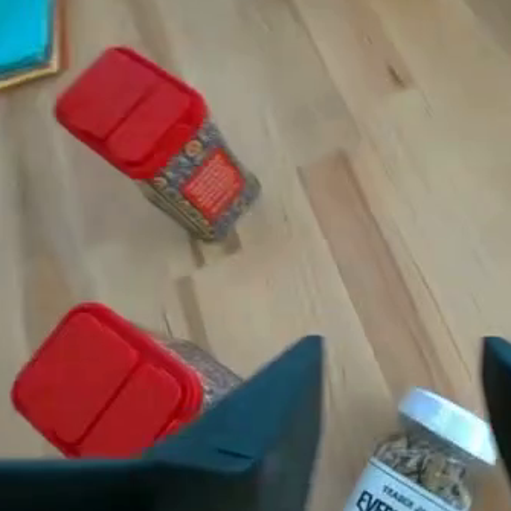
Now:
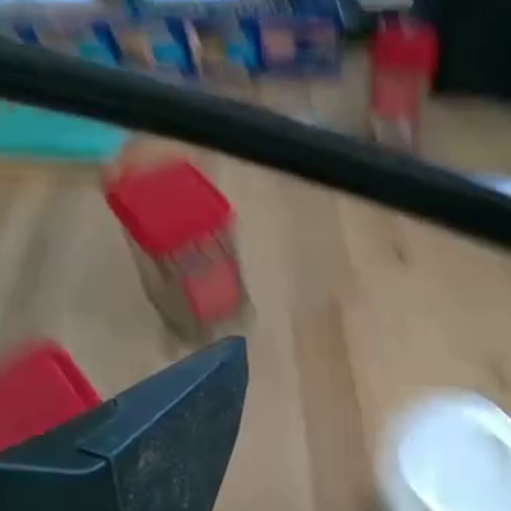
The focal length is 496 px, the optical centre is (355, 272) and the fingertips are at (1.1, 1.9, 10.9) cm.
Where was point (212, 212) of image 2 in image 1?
[180, 109]
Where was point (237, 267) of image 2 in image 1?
[225, 151]
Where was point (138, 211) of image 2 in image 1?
[98, 132]
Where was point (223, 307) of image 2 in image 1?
[228, 196]
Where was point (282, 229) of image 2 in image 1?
[259, 80]
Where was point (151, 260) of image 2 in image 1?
[139, 181]
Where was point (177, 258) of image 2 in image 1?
[164, 171]
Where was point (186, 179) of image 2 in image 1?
[132, 72]
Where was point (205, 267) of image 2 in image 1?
[193, 167]
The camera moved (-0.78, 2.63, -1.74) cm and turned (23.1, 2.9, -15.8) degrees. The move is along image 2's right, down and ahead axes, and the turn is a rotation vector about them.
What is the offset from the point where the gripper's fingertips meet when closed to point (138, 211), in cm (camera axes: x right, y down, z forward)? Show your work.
Same point in image 1: (98, 132)
Lens distortion: small
Corrected for the turn = (98, 132) rotated by (-23.1, -2.9, 15.8) degrees = (101, 267)
Disparity in y = 267 − 211 = 56 px
Pixels from centre = 267 − 272 = -5 px
Depth = (focal length × move down − pixels from centre × move ahead) ÷ disparity = (496 × 2.63 − (-5) × (-1.74)) ÷ 56 = (1304.48 − 8.7) ÷ 56 = 1295.78 ÷ 56 = 23.1 cm
Right of the camera = (x − centre x) × depth ÷ focal length = (138 − 355) × 23.1 ÷ 496 = -10.1 cm
Down from the camera = (y − centre y) × depth ÷ focal length = (211 − 272) × 23.1 ÷ 496 = -2.8 cm
Offset = (right, down, depth) − fingertips = (-10.1, -2.8, 23.1) − (1.1, 1.9, 10.9) = (-11.2, -4.7, 12.2) cm
Is that point where the fingertips would close? no
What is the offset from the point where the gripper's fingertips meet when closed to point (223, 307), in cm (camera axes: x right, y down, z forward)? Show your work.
Same point in image 1: (228, 196)
Lens distortion: small
Corrected for the turn = (228, 196) rotated by (-23.1, -2.9, 15.8) degrees = (198, 360)
Disparity in y = 360 − 307 = 53 px
Pixels from centre = 360 − 272 = 88 px
Depth = (focal length × move down − pixels from centre × move ahead) ÷ disparity = (496 × 2.63 − 88 × (-1.74)) ÷ 53 = (1304.48 − (-153.12)) ÷ 53 = 1457.6 ÷ 53 = 27.5 cm
Right of the camera = (x − centre x) × depth ÷ focal length = (223 − 355) × 27.5 ÷ 496 = -7.3 cm
Down from the camera = (y − centre y) × depth ÷ focal length = (307 − 272) × 27.5 ÷ 496 = 1.9 cm
Offset = (right, down, depth) − fingertips = (-7.3, 1.9, 27.5) − (1.1, 1.9, 10.9) = (-8.4, 0.0, 16.6) cm
Is that point where the fingertips would close? no
